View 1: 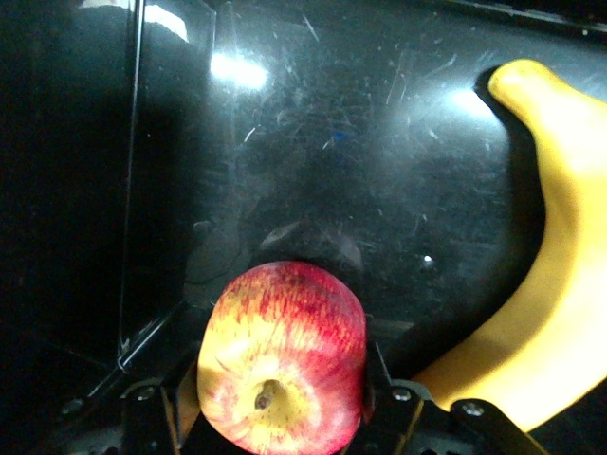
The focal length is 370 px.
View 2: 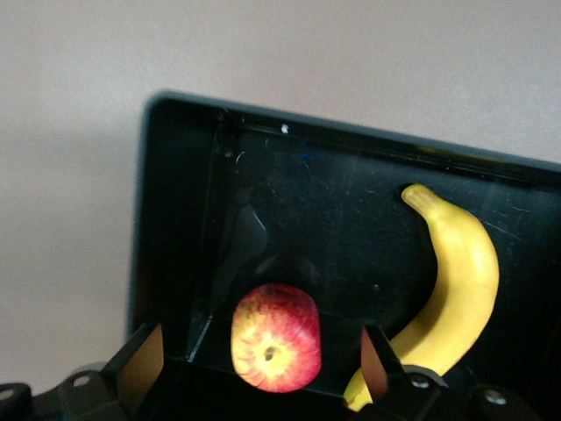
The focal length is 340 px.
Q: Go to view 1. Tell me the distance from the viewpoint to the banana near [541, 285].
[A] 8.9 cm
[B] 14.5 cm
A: [B] 14.5 cm
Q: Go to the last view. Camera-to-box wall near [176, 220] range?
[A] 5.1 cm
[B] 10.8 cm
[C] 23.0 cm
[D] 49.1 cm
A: [C] 23.0 cm
